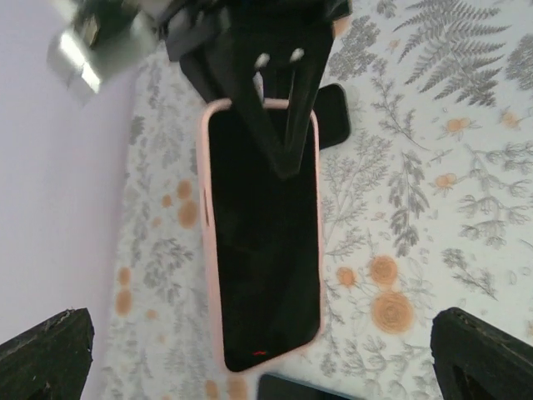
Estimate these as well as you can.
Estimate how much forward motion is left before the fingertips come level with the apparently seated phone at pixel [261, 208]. In the gripper's forward direction, the gap from the tips to the apparently seated phone at pixel [261, 208] measures 10.5 cm.
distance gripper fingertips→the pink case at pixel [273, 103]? The straight-line distance between the gripper tips and the pink case at pixel [273, 103] is 12.5 cm.
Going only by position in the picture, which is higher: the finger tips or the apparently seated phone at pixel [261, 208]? The apparently seated phone at pixel [261, 208] is higher in the picture.
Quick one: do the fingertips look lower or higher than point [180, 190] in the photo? In the photo, the fingertips appear lower than point [180, 190].
